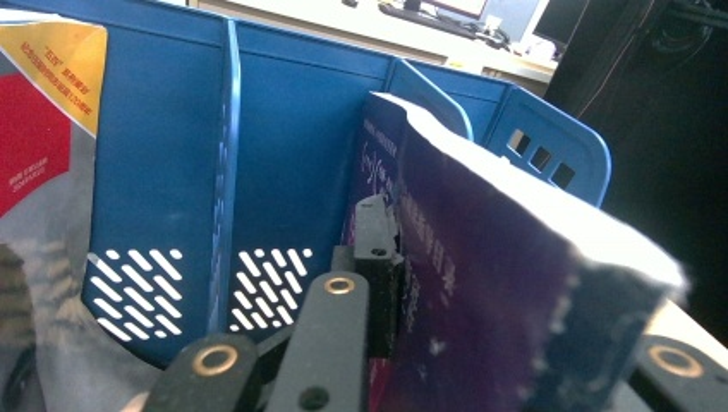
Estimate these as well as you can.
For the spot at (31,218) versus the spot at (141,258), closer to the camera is the spot at (31,218).
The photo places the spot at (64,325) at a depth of 19.4 centimetres.
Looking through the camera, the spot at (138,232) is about 20.7 centimetres away.
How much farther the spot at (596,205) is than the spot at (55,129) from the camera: 3.1 centimetres.
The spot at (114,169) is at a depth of 18.1 centimetres.
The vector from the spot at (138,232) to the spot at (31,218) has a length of 6.0 centimetres.
